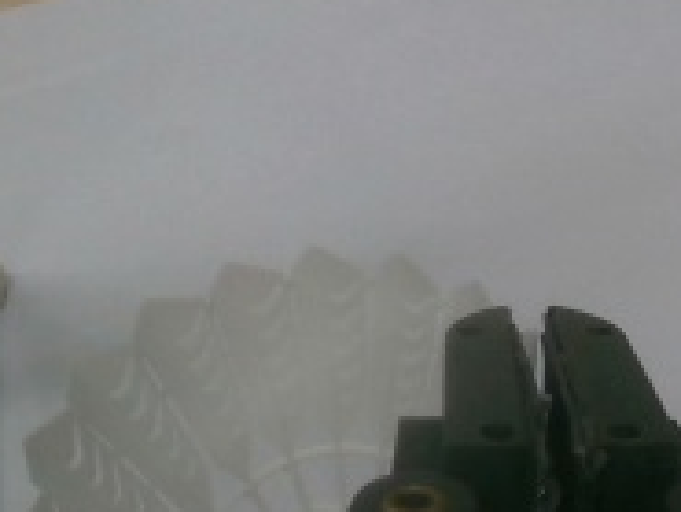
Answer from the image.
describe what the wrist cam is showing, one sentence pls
A blurry view of a dark two-fingered gripper over a white surface, with a pale grey fan-shaped pattern of pointed segments behind it.

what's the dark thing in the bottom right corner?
gripper jaws

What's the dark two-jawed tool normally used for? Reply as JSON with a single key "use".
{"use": "gripping and holding objects"}

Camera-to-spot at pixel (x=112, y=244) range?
22.3 centimetres

